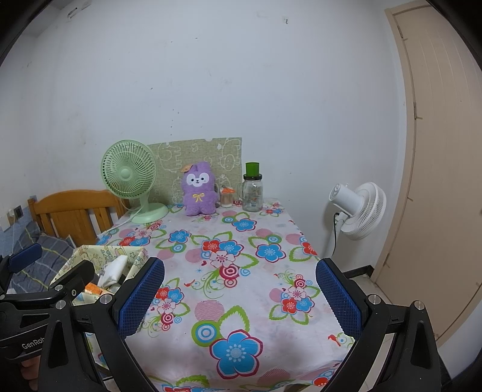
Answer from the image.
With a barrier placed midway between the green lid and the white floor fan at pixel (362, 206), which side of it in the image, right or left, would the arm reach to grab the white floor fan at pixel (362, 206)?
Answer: right
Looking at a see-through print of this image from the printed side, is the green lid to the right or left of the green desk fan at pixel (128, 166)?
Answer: right
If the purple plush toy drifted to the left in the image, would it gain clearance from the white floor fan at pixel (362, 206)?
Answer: yes
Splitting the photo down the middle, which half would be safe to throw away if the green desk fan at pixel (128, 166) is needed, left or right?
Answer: right
